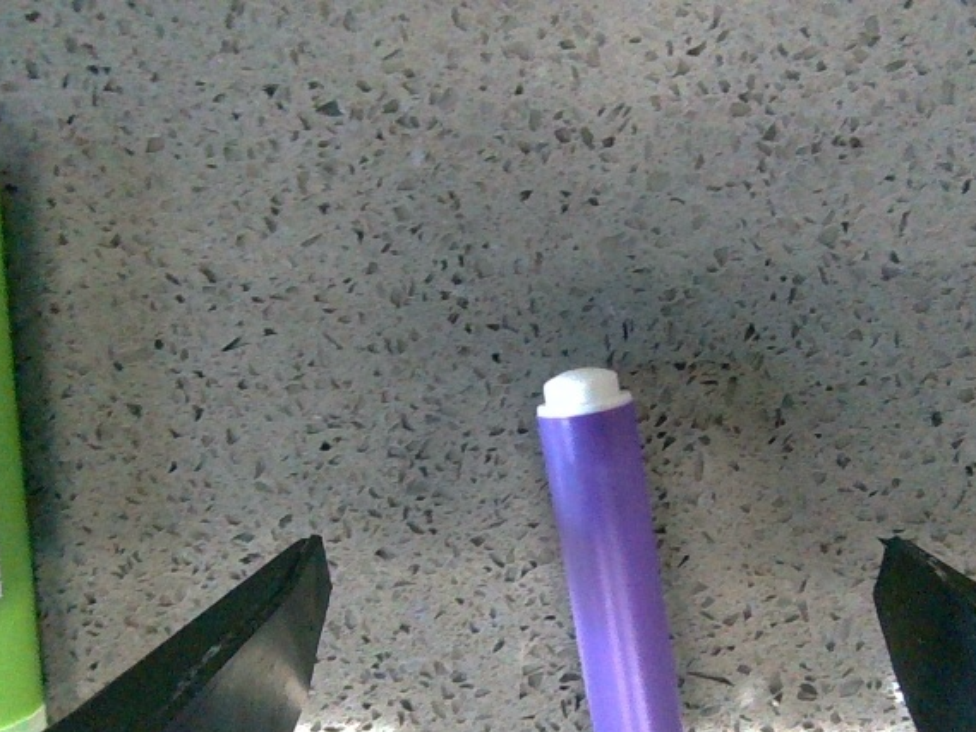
1. What advance is still needed to bring the fingertips level with the purple pen at (x=587, y=415)? In cm, please.
1.3 cm.
2. How far the fingers are from the green marker at (x=14, y=678)? In cm, please.
10.4 cm.
3. Give the two-axis move, ignoring depth, that centers the gripper on the purple pen at (x=587, y=415). In cm, please.
0.1 cm to the left, 1.8 cm up.
